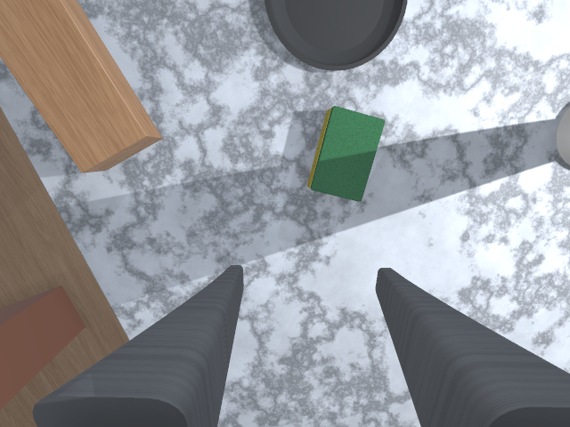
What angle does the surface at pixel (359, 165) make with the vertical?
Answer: 90°
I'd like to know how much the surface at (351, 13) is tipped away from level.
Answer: 0°
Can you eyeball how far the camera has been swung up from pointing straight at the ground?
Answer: 12°
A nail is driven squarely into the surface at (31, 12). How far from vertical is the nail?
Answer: 0°
